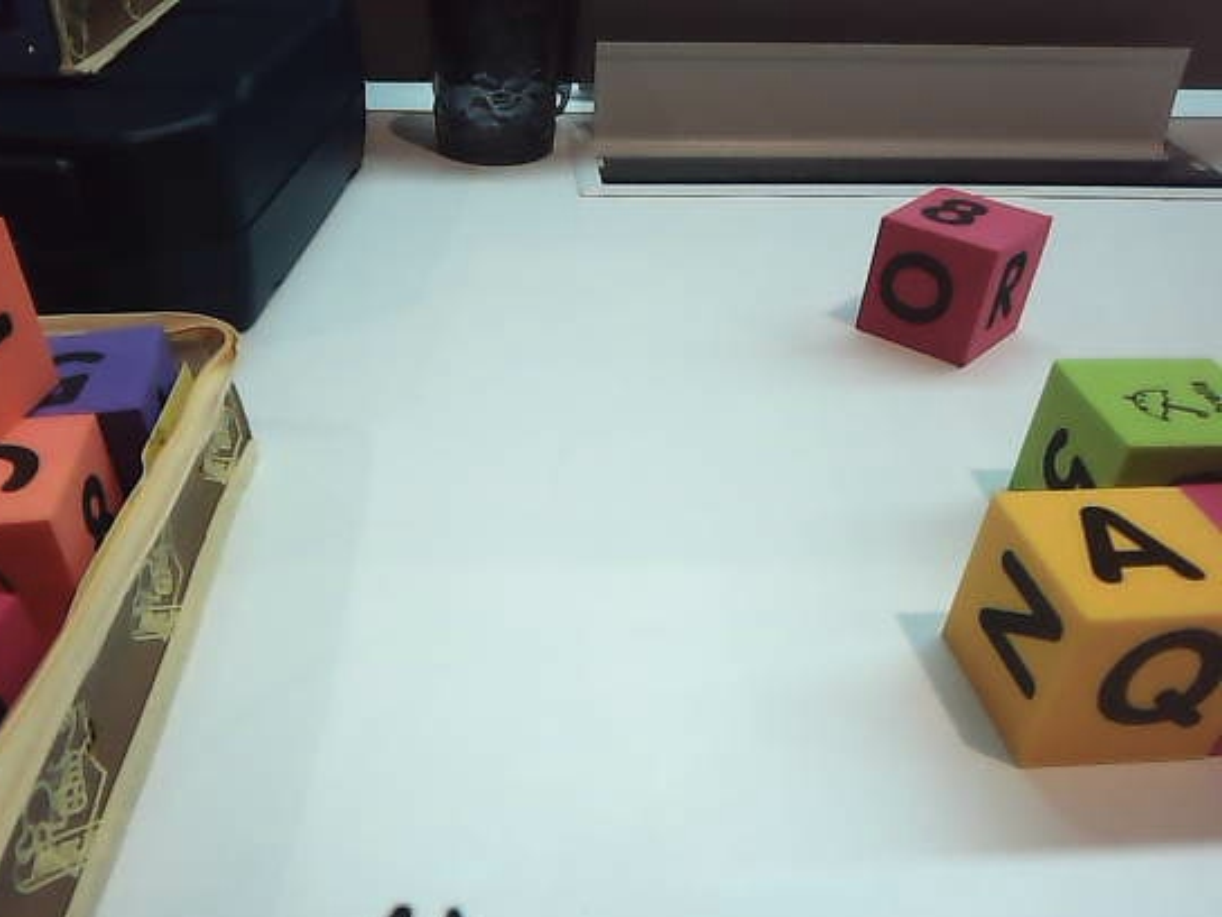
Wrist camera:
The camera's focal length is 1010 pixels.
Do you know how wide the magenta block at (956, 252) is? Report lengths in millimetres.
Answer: 67 millimeters
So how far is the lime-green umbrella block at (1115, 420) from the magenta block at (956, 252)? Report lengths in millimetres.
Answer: 132 millimeters
